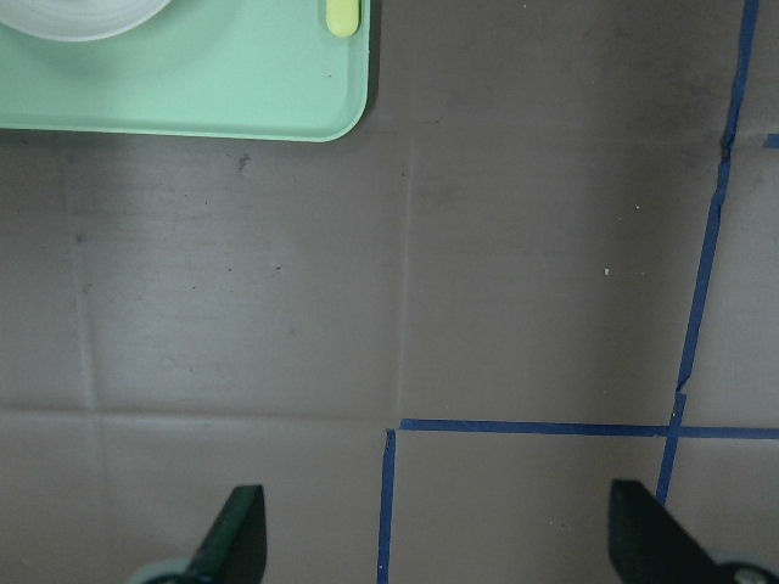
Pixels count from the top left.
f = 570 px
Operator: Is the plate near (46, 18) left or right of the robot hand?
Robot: The answer is left.
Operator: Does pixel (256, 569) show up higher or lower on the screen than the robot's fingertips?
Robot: In the photo, pixel (256, 569) appears lower than the robot's fingertips.
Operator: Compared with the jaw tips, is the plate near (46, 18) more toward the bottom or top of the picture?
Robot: The plate near (46, 18) is closer to the top edge than the jaw tips.
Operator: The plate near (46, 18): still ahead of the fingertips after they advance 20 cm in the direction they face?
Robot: yes
